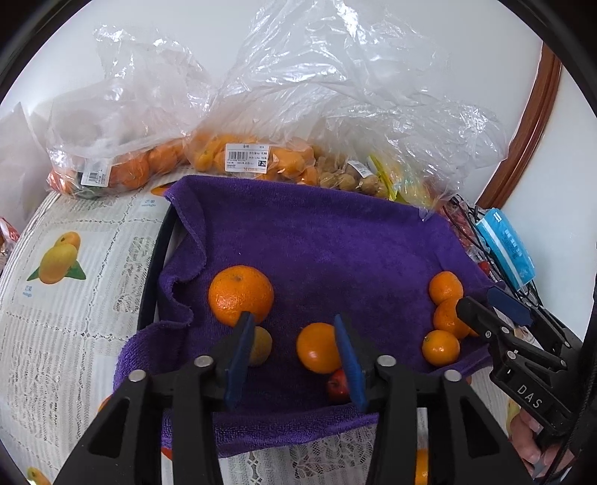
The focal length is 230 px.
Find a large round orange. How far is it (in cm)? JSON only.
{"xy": [239, 288], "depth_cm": 13.4}
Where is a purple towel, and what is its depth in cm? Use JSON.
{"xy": [332, 251], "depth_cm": 22.1}
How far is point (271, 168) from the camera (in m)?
0.262
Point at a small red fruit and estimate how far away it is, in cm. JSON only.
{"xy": [338, 394], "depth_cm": 12.1}
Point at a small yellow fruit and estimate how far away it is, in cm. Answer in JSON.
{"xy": [262, 344], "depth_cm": 12.8}
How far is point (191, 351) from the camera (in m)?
0.127
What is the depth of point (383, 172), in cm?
29.1
